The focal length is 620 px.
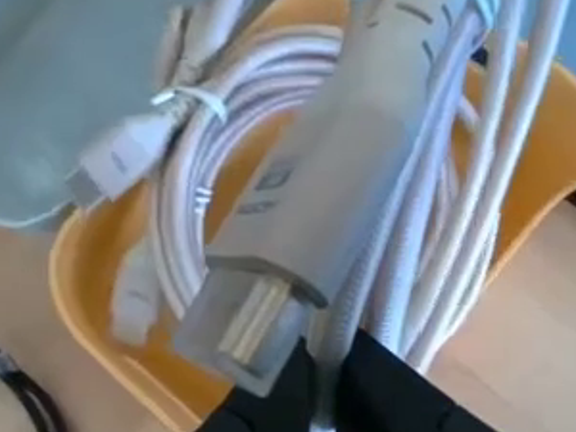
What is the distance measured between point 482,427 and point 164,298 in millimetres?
174

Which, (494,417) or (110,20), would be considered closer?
(494,417)

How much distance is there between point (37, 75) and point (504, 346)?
0.943 feet

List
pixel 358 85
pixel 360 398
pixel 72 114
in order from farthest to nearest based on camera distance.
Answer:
pixel 72 114, pixel 358 85, pixel 360 398

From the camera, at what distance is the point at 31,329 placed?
0.307 meters

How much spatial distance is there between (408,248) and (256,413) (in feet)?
0.149

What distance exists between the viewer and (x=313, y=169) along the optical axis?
94mm

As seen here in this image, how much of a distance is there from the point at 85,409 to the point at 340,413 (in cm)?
23.8

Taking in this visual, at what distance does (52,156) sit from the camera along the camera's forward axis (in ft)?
1.101

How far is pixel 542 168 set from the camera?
0.848ft

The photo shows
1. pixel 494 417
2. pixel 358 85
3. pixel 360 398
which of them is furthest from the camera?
pixel 494 417

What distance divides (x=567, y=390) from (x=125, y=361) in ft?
0.655

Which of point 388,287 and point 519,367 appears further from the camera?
point 519,367

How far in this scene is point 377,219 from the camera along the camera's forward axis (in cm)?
9.8

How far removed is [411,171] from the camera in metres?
0.106

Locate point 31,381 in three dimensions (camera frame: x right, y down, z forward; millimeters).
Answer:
(-125, 80, 294)

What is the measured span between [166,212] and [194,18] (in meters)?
0.078

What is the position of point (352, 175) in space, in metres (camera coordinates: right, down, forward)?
(0.010, -0.006, 0.094)

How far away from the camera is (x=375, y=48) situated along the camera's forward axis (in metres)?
0.103

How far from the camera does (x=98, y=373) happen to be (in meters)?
0.299

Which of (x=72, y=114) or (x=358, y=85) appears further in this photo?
(x=72, y=114)

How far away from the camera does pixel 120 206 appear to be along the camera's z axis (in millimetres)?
244

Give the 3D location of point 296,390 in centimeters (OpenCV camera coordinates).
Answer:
(0.1, 2.2, 7.8)
